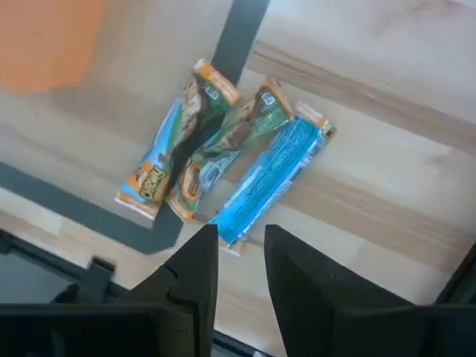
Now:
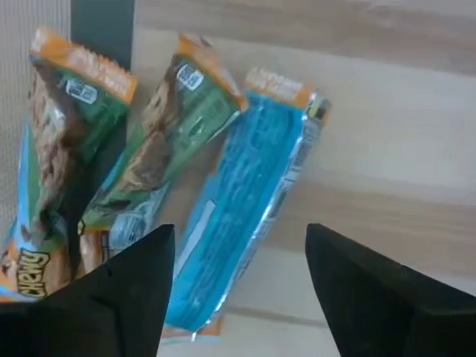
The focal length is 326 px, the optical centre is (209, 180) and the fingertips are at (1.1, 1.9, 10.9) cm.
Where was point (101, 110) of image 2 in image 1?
[218, 104]
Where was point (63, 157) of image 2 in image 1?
[194, 122]
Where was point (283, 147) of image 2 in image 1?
[305, 144]
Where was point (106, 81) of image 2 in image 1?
[224, 91]
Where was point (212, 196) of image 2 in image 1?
[262, 162]
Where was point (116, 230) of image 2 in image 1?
[203, 170]
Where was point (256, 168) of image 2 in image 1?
[289, 152]
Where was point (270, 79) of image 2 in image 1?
[307, 109]
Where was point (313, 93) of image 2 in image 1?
[327, 120]
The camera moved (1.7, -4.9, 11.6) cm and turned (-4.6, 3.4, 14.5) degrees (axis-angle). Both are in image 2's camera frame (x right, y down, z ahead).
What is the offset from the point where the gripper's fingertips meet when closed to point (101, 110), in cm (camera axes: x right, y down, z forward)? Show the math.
Same point in image 1: (218, 104)
Lens distortion: small
Without the rotation = (218, 104) rotated by (4.6, -3.4, -14.5) degrees = (176, 79)
Shift in x = 176 − 101 = 75 px
Pixels from centre = 176 − 209 = -33 px
Depth = (focal length × move right − pixels from centre × move ahead) / shift = (326 × 1.7 − (-33) × 11.6) / 75 = (554.2 − (-382.8)) / 75 = 937 / 75 = 12.5 cm
Right of the camera = (x − centre x) × depth / focal length = (101 − 209) × 12.5 / 326 = -4.1 cm
Down from the camera = (y − centre y) × depth / focal length = (110 − 180) × 12.5 / 326 = -2.7 cm
Offset = (right, down, depth) − fingertips = (-4.1, -2.7, 12.5) − (1.1, 1.9, 10.9) = (-5.2, -4.6, 1.6) cm
Between the fingers? no
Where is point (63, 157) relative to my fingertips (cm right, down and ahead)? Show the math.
Same point in image 1: (194, 122)
Lens distortion: small
Without the rotation = (194, 122) rotated by (4.6, -3.4, -14.5) degrees = (157, 103)
Shift in x = 157 − 63 = 94 px
Pixels from centre = 157 − 209 = -52 px
Depth = (focal length × move right − pixels from centre × move ahead) / shift = (326 × 1.7 − (-52) × 11.6) / 94 = (554.2 − (-603.2)) / 94 = 1157.4 / 94 = 12.3 cm
Right of the camera = (x − centre x) × depth / focal length = (63 − 209) × 12.3 / 326 = -5.5 cm
Down from the camera = (y − centre y) × depth / focal length = (157 − 180) × 12.3 / 326 = -0.9 cm
Offset = (right, down, depth) − fingertips = (-5.5, -0.9, 12.3) − (1.1, 1.9, 10.9) = (-6.6, -2.8, 1.4) cm
Between the fingers? no
